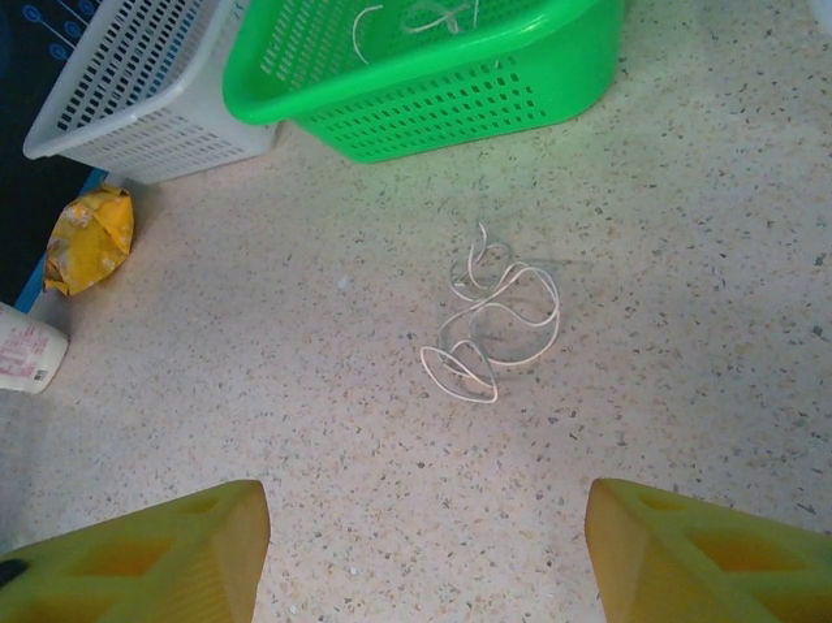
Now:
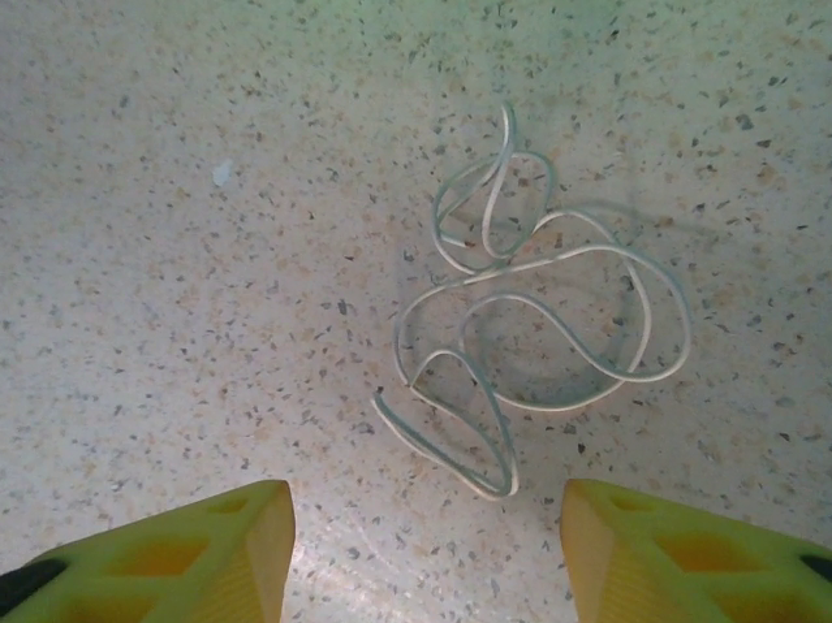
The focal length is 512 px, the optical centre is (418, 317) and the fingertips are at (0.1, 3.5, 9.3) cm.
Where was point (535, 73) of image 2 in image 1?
[499, 207]
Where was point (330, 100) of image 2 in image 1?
[398, 237]
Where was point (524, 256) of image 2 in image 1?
[497, 287]
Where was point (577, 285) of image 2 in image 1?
[527, 300]
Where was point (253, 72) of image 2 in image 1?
[358, 231]
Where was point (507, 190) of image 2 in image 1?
[489, 262]
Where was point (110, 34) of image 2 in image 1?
[282, 226]
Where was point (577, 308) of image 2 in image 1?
[528, 311]
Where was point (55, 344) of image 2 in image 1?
[249, 389]
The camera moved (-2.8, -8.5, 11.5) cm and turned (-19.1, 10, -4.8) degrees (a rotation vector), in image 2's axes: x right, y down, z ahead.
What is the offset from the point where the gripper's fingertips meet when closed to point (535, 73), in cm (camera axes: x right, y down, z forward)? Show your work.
Same point in image 1: (499, 207)
Lens distortion: small
Corrected for the turn = (499, 207) rotated by (19.1, -10, 4.8) degrees = (431, 15)
Parallax in x = 431 - 535 = -104 px
Pixels from centre = 431 - 418 = 13 px
Depth = (focal length × move right - pixels from centre × move ahead) / parallax = (512 × (-2.8) - 13 × 11.5) / (-104) = (-1433.6 - 149.5) / (-104) = -1583.1 / (-104) = 15.2 cm
Right of the camera = (x - centre x) × depth / focal length = (535 - 418) × 15.2 / 512 = 3.5 cm
Down from the camera = (y - centre y) × depth / focal length = (73 - 317) × 15.2 / 512 = -7.2 cm
Offset = (right, down, depth) - fingertips = (3.5, -7.2, 15.2) - (0.1, 3.5, 9.3) = (3.4, -10.7, 5.9) cm
Would the fingertips close on that exact spot? no
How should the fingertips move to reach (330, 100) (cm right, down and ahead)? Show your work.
Same point in image 1: (398, 237)
Lens distortion: small
Corrected for the turn = (398, 237) rotated by (19.1, -10, 4.8) degrees = (314, 35)
Parallax in y = 35 - 100 = -65 px
Pixels from centre = 35 - 317 = -282 px
Depth = (focal length × move down - pixels from centre × move ahead) / parallax = (512 × (-8.5) - (-282) × 11.5) / (-65) = (-4352 - (-3243)) / (-65) = -1109 / (-65) = 17.1 cm
Right of the camera = (x - centre x) × depth / focal length = (330 - 418) × 17.1 / 512 = -2.9 cm
Down from the camera = (y - centre y) × depth / focal length = (100 - 317) × 17.1 / 512 = -7.2 cm
Offset = (right, down, depth) - fingertips = (-2.9, -7.2, 17.1) - (0.1, 3.5, 9.3) = (-3.0, -10.7, 7.8) cm
Would the fingertips close on that exact spot? no
